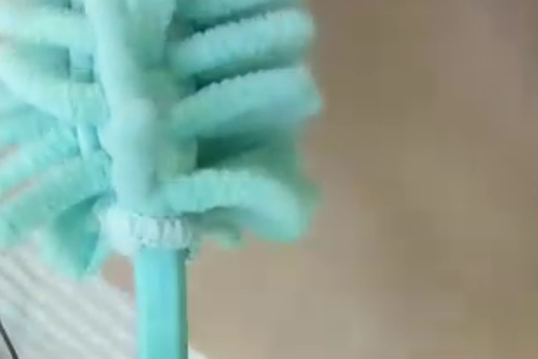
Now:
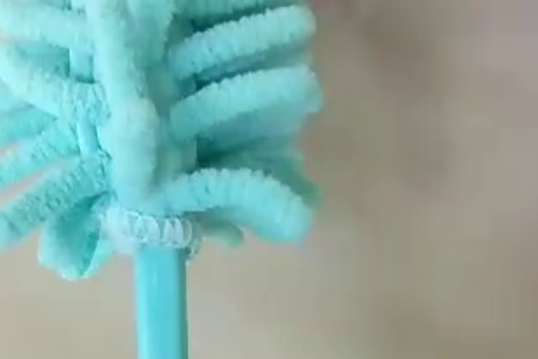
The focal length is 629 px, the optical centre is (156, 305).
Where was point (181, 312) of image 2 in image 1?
moved
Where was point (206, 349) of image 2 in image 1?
hidden
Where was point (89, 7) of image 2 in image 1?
moved
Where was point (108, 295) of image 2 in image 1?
out of view
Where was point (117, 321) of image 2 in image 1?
hidden
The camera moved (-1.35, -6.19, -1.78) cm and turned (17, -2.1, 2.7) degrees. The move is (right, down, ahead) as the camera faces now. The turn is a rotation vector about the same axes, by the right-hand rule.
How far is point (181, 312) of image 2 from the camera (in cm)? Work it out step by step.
Same point in image 1: it moved, so can't triangulate
Depth by eye ≈ 11.9 cm
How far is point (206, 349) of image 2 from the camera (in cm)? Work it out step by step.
Same point in image 1: hidden, so can't triangulate
Depth by eye ≈ 32.2 cm
